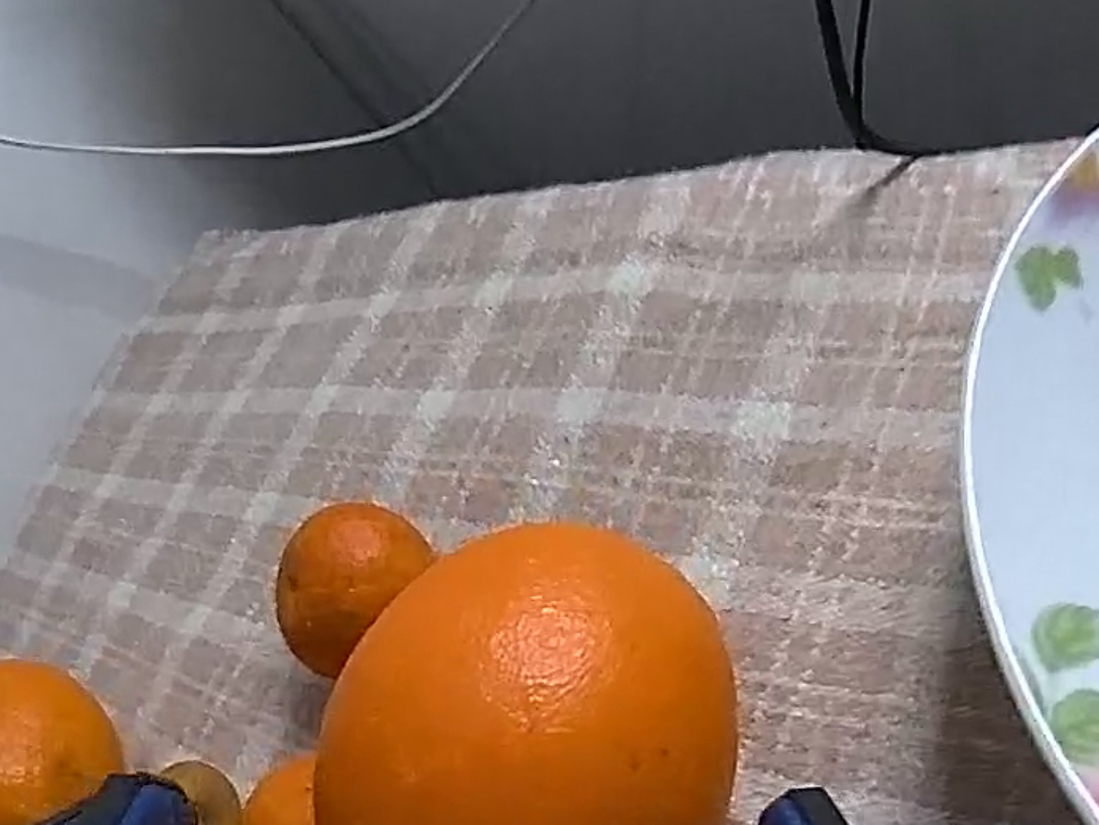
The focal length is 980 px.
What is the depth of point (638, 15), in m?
0.36
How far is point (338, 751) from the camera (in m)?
0.14
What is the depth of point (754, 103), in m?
0.37
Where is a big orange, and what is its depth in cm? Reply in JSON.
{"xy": [528, 757], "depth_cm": 12.2}
